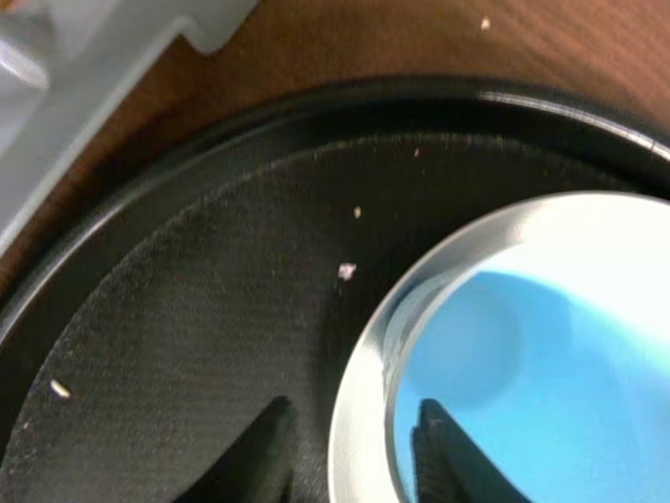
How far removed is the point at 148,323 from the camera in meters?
0.172

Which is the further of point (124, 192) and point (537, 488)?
point (537, 488)

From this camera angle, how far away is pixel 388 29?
179 mm

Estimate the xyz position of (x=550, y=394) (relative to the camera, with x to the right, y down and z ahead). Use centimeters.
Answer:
(8.6, 5.7, 18.0)

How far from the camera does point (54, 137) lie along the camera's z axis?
0.425 ft

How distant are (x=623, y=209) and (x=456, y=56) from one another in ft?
0.281

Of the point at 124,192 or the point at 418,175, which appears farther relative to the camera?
the point at 418,175

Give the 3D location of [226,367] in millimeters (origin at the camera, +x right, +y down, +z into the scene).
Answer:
(-41, 43, 174)

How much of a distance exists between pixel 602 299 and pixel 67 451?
8.34 inches

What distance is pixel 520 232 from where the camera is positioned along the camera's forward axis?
16.5cm

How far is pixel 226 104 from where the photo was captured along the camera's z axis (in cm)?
17.6

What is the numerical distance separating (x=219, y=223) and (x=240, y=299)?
29mm

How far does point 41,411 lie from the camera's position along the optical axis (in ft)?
0.559

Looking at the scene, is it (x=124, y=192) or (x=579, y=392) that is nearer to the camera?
(x=124, y=192)

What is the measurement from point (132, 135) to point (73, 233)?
0.045m

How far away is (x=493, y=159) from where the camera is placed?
17.8 centimetres

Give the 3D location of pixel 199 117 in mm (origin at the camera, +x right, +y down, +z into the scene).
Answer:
(-51, -51, 175)

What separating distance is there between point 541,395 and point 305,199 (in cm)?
12.1

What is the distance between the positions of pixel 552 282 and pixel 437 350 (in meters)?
0.052

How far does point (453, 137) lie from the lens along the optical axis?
17.6cm

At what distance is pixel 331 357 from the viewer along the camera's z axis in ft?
0.578
